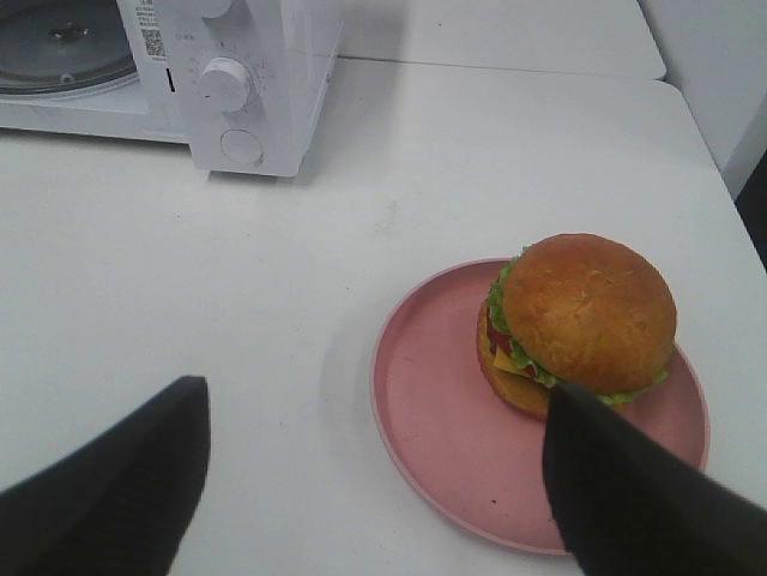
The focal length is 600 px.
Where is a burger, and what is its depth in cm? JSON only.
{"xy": [579, 311], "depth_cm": 33.1}
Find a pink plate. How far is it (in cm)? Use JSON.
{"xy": [467, 450], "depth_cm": 36.9}
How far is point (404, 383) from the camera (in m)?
0.398
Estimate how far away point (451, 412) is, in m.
0.385
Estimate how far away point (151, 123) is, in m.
0.507
